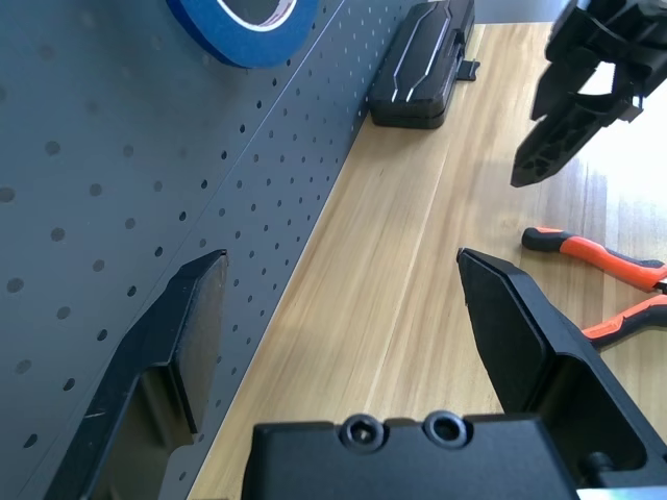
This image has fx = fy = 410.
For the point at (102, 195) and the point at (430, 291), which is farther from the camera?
point at (430, 291)
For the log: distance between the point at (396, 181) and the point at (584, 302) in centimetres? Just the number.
19.5
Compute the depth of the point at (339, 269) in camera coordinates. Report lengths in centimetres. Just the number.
35.9
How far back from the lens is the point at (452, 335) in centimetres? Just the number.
30.4
